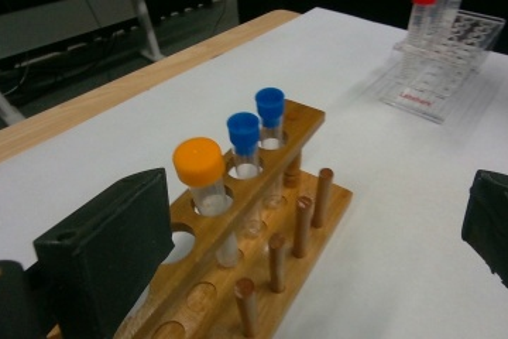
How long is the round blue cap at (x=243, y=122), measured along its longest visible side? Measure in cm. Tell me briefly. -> Around 2 centimetres long.
